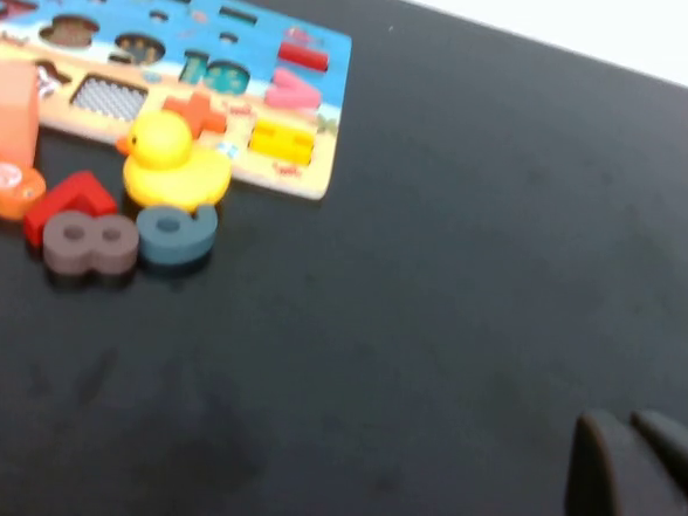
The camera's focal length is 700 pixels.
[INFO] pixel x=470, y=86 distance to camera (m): 0.364
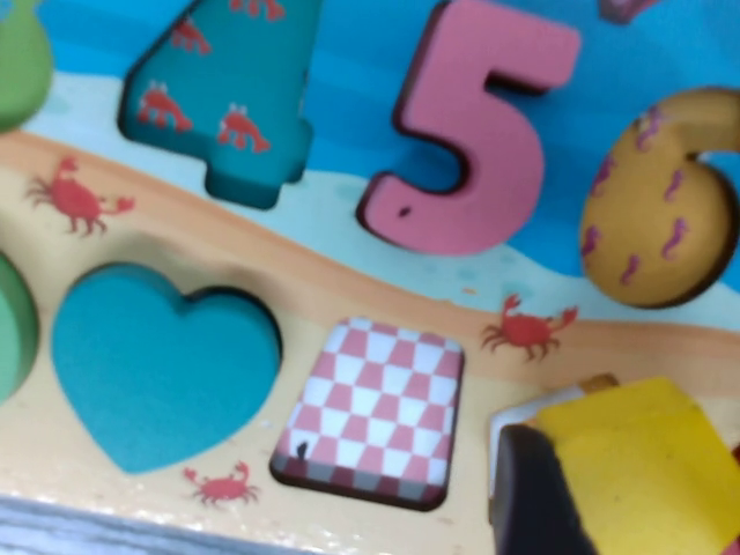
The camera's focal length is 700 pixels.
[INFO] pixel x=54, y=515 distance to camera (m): 0.113
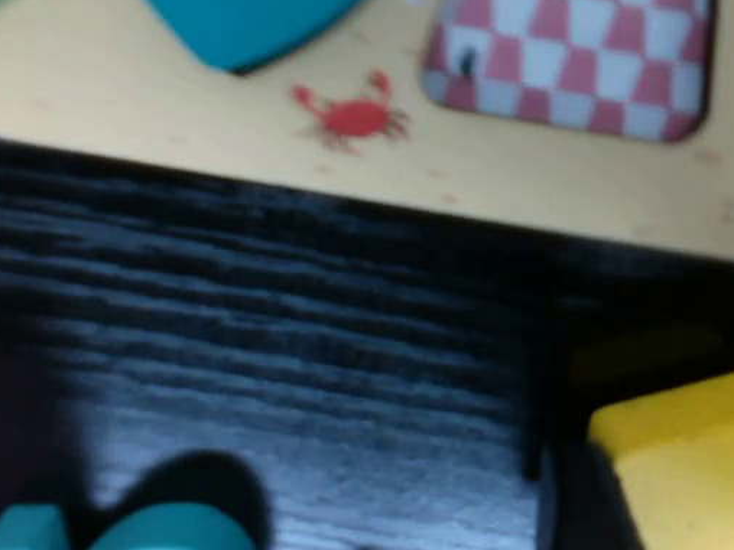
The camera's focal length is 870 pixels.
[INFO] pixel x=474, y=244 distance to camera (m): 0.100
